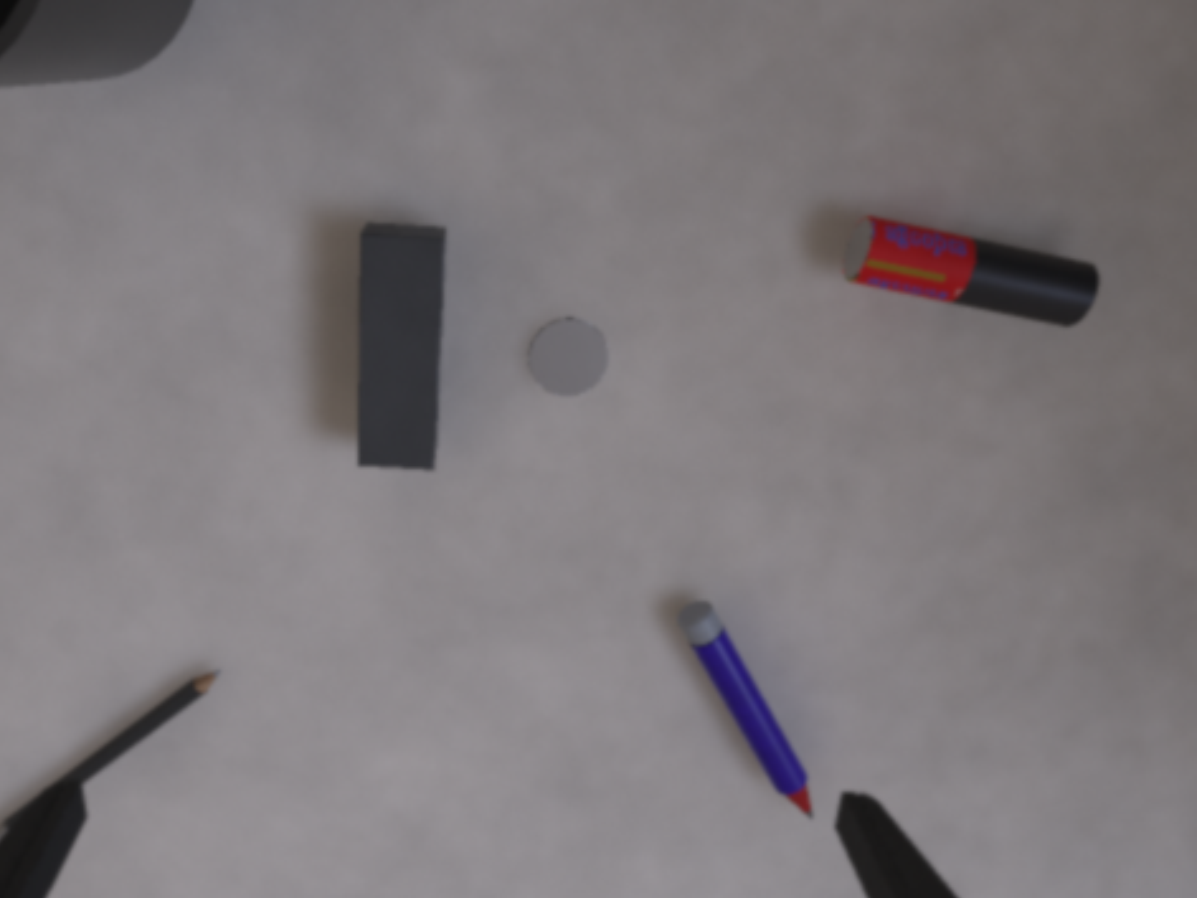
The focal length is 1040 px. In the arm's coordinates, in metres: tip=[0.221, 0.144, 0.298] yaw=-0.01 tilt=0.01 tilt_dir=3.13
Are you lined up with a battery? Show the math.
Battery: at (970, 272)
Going straight down, the gripper lands at: (475, 339)
Error right in the image ≈ 0.134 m
Error up in the image ≈ 0.024 m
Image right, in the arm's axes = (cos(yaw), sin(yaw)) = (cos(-0.01), sin(-0.01)) = (1.000, -0.010)
Image up, in the arm's axes = (-sin(yaw), cos(yaw)) = (0.010, 1.000)
Move = error right × image right + error up × image up = 0.134 × (1.000, -0.010) + 0.024 × (0.010, 1.000) = (0.134, 0.023) m
New position = tip + move = (0.221, 0.144) + (0.134, 0.023) = (0.355, 0.167) m
Length of the move = √(0.134² + 0.023²) = 0.136 m
Lined up (within 0.02 m)? 0.136 ≥ 0.02, so no
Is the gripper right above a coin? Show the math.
Coin: at (569, 356)
Going straight down, the gripper lands at: (475, 339)
Error right in the image ≈ 0.028 m
Error up in the image ≈ -0.005 m
Image right, in the arm's axes = (cos(yaw), sin(yaw)) = (cos(-0.01), sin(-0.01)) = (1.000, -0.010)
Image up, in the arm's axes = (-sin(yaw), cos(yaw)) = (0.010, 1.000)
Move = error right × image right + error up × image up = 0.028 × (1.000, -0.010) + (-0.005) × (0.010, 1.000) = (0.028, -0.005) m
New position = tip + move = (0.221, 0.144) + (0.028, -0.005) = (0.249, 0.139) m
Length of the move = √(0.028² + (-0.005)²) = 0.028 m
Lined up (within 0.02 m)? 0.028 ≥ 0.02, so no
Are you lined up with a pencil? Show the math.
Pencil: at (122, 741)
Going straight down, the gripper lands at: (475, 339)
Error right in the image ≈ -0.121 m
Error up in the image ≈ -0.143 m
Image right, in the arm's axes = (cos(yaw), sin(yaw)) = (cos(-0.01), sin(-0.01)) = (1.000, -0.010)
Image up, in the arm's axes = (-sin(yaw), cos(yaw)) = (0.010, 1.000)
Move = error right × image right + error up × image up = -0.121 × (1.000, -0.010) + (-0.143) × (0.010, 1.000) = (-0.122, -0.142) m
New position = tip + move = (0.221, 0.144) + (-0.122, -0.142) = (0.099, 0.002) m
Length of the move = √((-0.122)² + (-0.142)²) = 0.187 m
Lined up (within 0.02 m)? 0.187 ≥ 0.02, so no
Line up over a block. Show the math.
Block: at (399, 343)
Going straight down, the gripper lands at: (475, 339)
Error right in the image ≈ -0.021 m
Error up in the image ≈ 0.003 m
Image right, in the arm's axes = (cos(yaw), sin(yaw)) = (cos(-0.01), sin(-0.01)) = (1.000, -0.010)
Image up, in the arm's axes = (-sin(yaw), cos(yaw)) = (0.010, 1.000)
Move = error right × image right + error up × image up = -0.021 × (1.000, -0.010) + 0.003 × (0.010, 1.000) = (-0.021, 0.003) m
New position = tip + move = (0.221, 0.144) + (-0.021, 0.003) = (0.200, 0.147) m
Length of the move = √((-0.021)² + 0.003²) = 0.021 m
Lined up before moving (within 0.02 m)? 0.021 ≥ 0.02, so no
